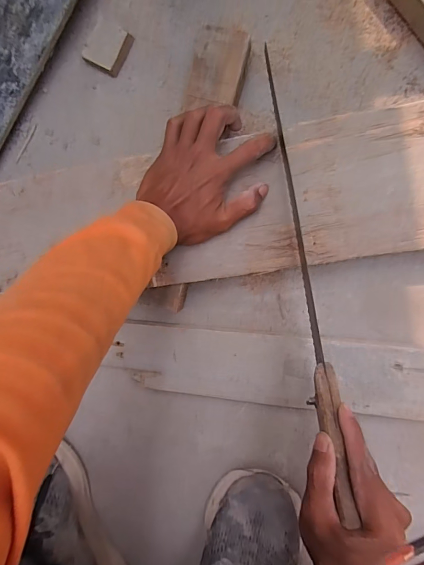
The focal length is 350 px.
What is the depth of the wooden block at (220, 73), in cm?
39.2
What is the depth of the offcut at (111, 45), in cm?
41.3
